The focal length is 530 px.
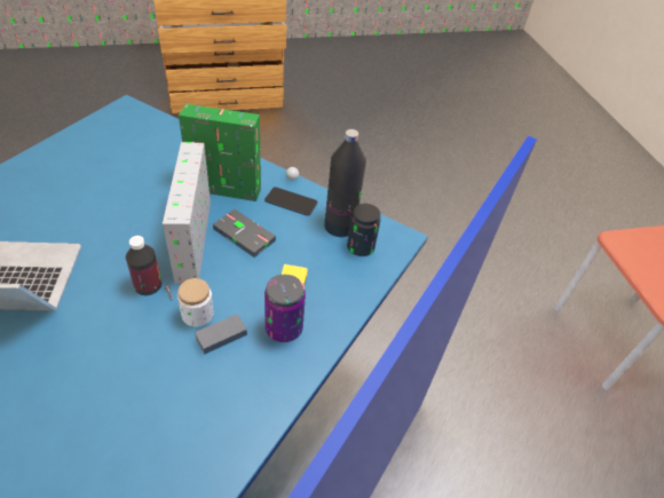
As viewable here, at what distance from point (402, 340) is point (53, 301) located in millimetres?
871

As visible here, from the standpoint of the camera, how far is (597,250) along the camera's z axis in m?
2.118

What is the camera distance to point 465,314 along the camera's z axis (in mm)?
2350

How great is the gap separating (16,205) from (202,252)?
1.862ft

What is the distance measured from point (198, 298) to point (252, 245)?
0.263m

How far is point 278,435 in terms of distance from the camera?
3.478ft

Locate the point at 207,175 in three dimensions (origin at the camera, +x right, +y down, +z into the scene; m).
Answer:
(-0.352, -0.207, 1.471)

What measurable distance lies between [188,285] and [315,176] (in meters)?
1.812

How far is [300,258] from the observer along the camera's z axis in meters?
1.383

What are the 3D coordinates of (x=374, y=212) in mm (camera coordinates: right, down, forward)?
(106, -92, 1333)

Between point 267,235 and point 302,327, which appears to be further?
point 267,235

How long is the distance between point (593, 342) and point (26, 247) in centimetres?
216.0

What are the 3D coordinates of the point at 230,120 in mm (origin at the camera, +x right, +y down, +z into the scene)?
(-261, -329, 1335)

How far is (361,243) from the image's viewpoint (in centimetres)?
136.1

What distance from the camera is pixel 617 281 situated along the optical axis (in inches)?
100.80

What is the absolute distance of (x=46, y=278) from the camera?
49.28 inches

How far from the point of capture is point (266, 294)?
113.0 cm

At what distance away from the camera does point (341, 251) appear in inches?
55.59

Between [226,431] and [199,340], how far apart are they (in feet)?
0.681
